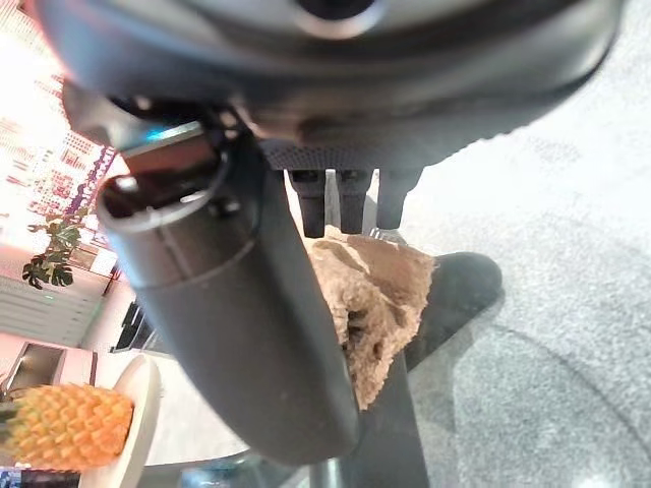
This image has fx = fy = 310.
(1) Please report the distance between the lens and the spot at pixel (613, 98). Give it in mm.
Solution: around 475 millimetres
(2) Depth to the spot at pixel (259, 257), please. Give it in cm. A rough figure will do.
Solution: around 6 centimetres
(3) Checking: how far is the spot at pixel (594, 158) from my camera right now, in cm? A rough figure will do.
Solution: around 46 centimetres
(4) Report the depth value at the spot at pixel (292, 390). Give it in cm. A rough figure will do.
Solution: around 8 centimetres
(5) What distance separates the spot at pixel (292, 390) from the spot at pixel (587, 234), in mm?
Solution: around 505 millimetres
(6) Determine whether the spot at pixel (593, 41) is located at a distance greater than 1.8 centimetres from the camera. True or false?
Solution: true
